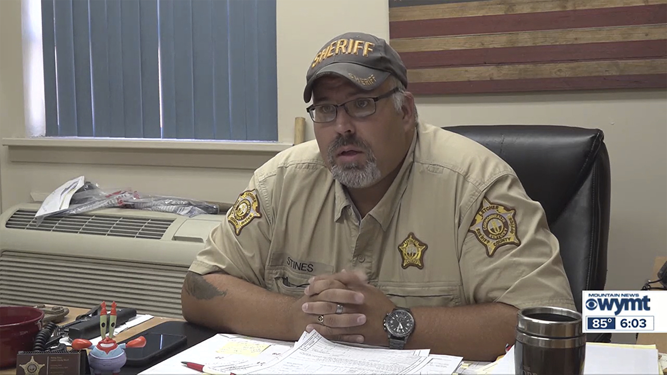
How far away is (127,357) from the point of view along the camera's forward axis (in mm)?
1117

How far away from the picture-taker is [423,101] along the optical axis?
2.47 meters

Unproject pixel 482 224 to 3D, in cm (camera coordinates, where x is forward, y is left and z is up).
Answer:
(142, -33, -8)

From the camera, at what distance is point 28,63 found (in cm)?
306

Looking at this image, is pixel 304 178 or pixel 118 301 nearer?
pixel 304 178

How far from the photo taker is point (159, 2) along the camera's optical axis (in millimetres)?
2832

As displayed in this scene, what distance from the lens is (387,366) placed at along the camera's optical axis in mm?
1052

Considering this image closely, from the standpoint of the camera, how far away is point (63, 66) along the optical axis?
3057 millimetres

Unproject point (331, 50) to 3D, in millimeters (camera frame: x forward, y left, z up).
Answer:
(1525, 5, 328)

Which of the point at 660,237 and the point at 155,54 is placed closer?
the point at 660,237

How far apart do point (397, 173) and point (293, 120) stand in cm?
114

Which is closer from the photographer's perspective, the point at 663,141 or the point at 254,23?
the point at 663,141

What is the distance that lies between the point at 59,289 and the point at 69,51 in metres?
1.15

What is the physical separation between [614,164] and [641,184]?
0.11 meters

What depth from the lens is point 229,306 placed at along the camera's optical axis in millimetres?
1397

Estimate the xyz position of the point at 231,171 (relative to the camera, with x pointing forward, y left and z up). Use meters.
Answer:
(2.75, 0.44, 0.07)

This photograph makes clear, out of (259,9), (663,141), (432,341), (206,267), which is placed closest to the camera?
(432,341)

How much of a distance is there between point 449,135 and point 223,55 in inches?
57.3

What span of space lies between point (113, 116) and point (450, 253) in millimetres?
2077

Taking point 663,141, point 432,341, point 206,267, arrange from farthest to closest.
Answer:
point 663,141 → point 206,267 → point 432,341

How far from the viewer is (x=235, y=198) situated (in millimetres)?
2760

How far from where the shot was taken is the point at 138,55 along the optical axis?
114 inches

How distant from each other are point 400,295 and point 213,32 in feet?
5.67
